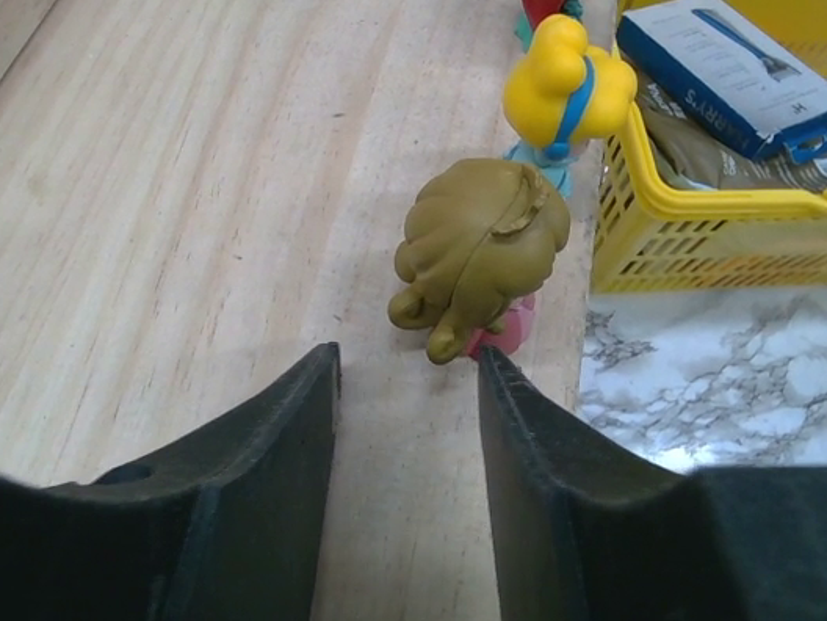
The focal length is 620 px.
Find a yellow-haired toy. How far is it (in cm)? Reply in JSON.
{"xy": [570, 93], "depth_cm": 14.6}
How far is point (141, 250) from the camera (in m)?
0.166
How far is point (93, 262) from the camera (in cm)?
16.3
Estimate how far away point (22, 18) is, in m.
0.184
